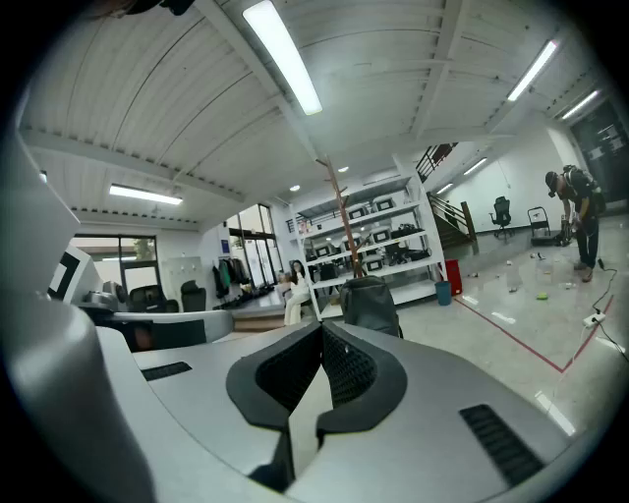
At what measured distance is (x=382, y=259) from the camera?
2.088 metres

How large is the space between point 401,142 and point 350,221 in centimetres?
192.5

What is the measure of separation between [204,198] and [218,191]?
0.520m

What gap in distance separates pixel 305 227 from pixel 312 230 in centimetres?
11.6

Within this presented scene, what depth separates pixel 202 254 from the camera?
345.5 cm

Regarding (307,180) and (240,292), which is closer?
(307,180)

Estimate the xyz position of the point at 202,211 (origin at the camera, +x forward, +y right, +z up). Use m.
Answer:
(2.985, -2.873, 0.974)

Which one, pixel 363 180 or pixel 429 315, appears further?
pixel 363 180

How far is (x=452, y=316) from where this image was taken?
4.105 feet

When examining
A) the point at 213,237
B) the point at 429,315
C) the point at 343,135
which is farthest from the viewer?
the point at 213,237

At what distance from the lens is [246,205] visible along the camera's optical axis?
3.166 m

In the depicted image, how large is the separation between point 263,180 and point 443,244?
5574 mm

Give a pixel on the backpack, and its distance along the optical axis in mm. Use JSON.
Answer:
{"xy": [369, 305], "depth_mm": 741}

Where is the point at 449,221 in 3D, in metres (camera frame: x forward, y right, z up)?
(4.338, 4.662, 1.097)

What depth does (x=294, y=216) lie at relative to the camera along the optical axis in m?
2.203

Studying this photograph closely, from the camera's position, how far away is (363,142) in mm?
2295

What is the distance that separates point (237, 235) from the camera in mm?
5200

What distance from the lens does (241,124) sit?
1352 millimetres
